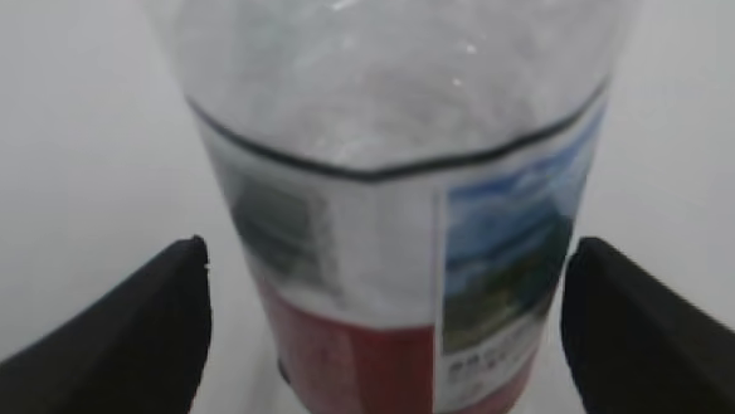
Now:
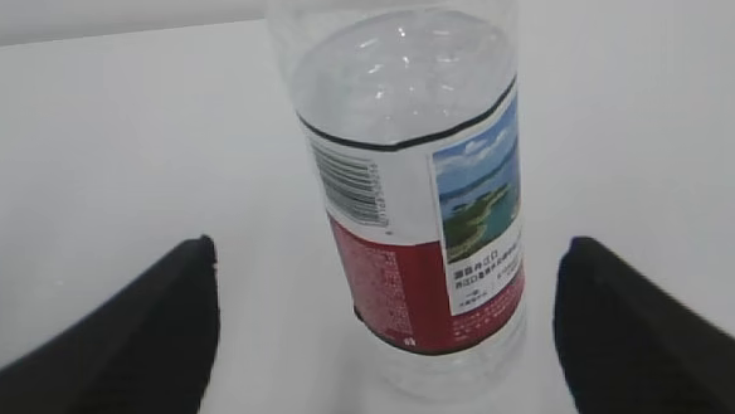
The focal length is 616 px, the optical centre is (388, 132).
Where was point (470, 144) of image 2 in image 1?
[526, 176]
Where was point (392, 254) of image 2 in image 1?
[343, 336]
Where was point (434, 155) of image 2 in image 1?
[452, 194]
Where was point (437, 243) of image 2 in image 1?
[428, 327]
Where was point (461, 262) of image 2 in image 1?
[464, 351]
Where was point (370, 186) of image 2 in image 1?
[312, 234]
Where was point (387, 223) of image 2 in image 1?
[338, 292]
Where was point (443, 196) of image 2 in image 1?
[455, 260]
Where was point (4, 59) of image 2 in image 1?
out of view
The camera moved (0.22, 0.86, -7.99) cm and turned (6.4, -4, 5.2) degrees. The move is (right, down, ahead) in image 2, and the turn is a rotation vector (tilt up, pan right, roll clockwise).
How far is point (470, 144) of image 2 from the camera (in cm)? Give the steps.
Same point in image 1: (526, 176)
Lens distortion: small
Corrected for the turn = (526, 176) rotated by (-6.4, 4, -5.2) degrees = (581, 232)
Disparity in x = 581 - 470 = 111 px
Pixels from centre = 581 - 388 = 193 px
Depth = (focal length × move right - pixels from centre × move ahead) / disparity = (616 × 0.22 - 193 × (-7.99)) / 111 = (135.52 - (-1542.07)) / 111 = 1677.59 / 111 = 15.1 cm
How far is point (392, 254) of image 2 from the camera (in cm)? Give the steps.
Same point in image 1: (343, 336)
Lens distortion: small
Corrected for the turn = (343, 336) rotated by (-6.4, 4, -5.2) degrees = (408, 417)
Disparity in y = 417 - 254 = 163 px
Pixels from centre = 417 - 132 = 285 px
Depth = (focal length × move down - pixels from centre × move ahead) / disparity = (616 × 0.86 - 285 × (-7.99)) / 163 = (529.76 - (-2277.15)) / 163 = 2806.91 / 163 = 17.2 cm
